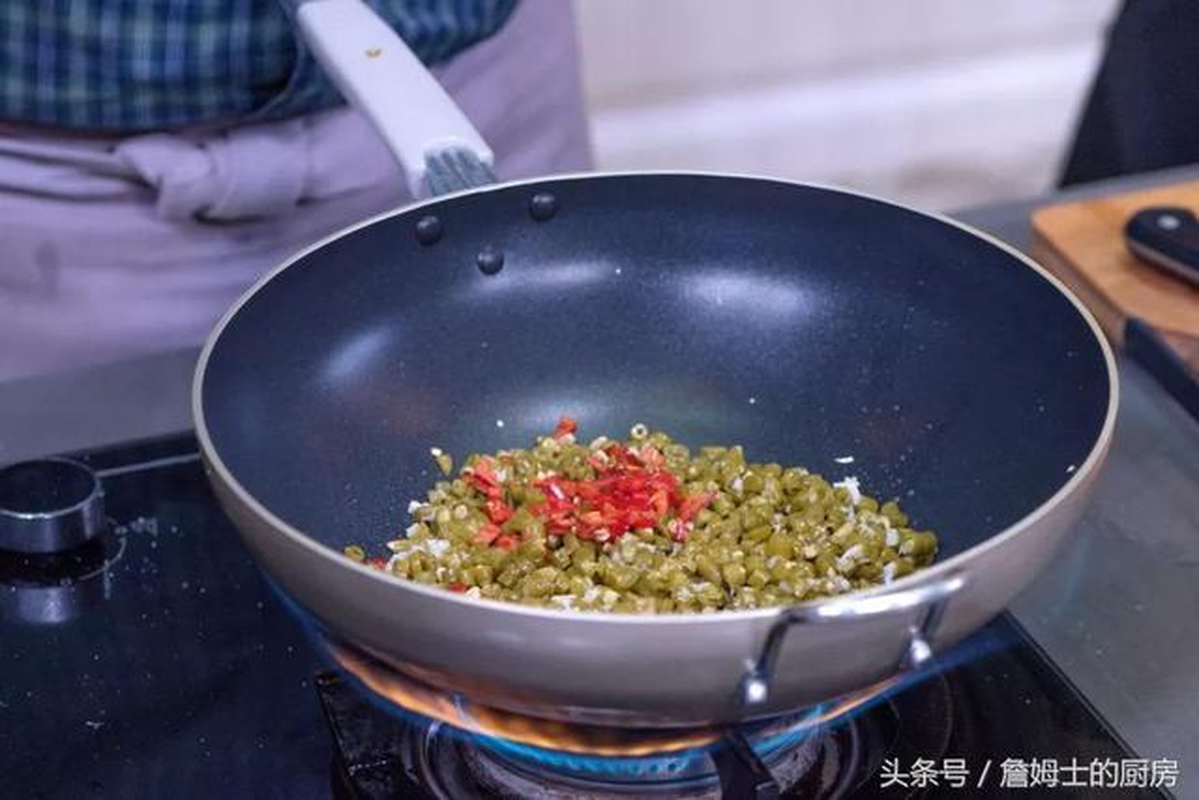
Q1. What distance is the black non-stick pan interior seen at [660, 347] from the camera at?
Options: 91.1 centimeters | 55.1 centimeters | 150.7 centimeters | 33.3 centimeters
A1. 91.1 centimeters

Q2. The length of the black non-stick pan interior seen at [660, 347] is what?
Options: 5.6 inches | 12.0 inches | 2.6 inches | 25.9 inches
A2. 12.0 inches

